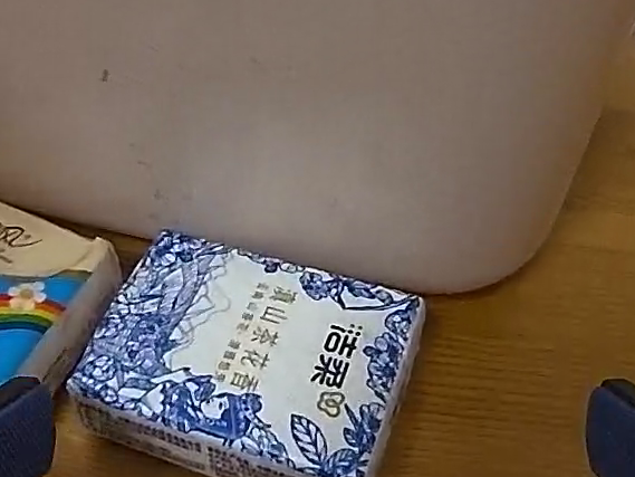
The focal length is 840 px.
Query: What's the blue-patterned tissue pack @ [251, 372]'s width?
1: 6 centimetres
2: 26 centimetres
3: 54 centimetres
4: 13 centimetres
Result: 1
